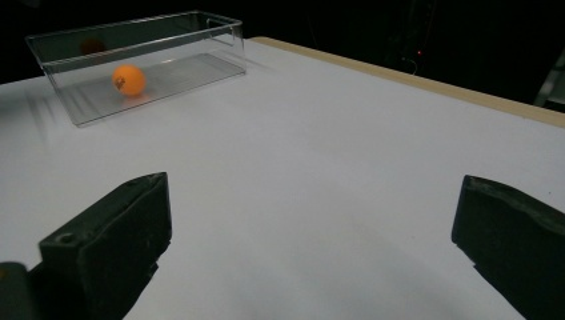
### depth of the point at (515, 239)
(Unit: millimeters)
Approximately 70 millimeters.

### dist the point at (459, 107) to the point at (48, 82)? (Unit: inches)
I'd say 25 inches.

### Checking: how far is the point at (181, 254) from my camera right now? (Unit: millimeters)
Estimated at 196 millimeters.

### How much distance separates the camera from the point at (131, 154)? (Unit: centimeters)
That's 30 centimeters.

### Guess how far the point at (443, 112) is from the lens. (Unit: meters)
0.34 meters, roughly.

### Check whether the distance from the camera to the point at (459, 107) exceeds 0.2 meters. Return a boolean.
True

